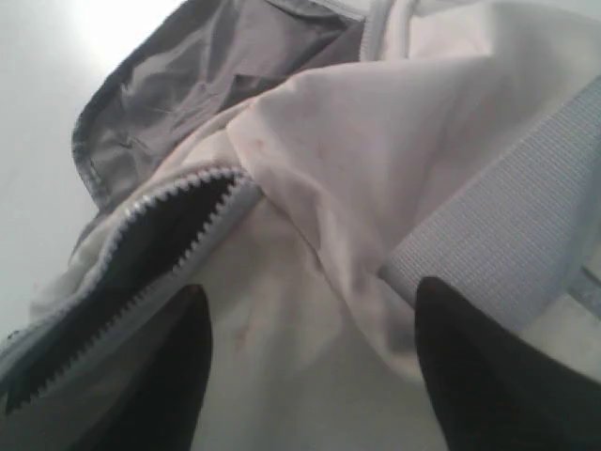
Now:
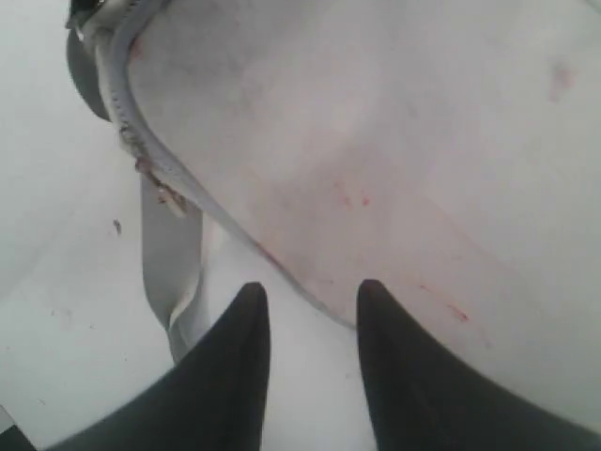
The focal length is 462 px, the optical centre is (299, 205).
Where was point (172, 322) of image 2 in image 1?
out of view
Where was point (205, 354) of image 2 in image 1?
on the gripper
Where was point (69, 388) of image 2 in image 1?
out of view
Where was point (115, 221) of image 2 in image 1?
out of view
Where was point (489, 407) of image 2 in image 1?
on the gripper
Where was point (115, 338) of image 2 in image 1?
out of view
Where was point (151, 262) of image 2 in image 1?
out of view
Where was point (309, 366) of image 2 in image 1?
out of view
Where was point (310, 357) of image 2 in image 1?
out of view
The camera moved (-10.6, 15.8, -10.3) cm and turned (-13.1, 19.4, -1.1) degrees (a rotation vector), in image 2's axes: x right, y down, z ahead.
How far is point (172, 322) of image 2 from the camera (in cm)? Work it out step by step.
Match in image 1: out of view, so can't triangulate
Estimated depth ~ 30.8 cm
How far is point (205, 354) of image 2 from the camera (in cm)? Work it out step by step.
Match in image 1: it moves with the camera, so can't triangulate
Estimated depth ~ 8.4 cm
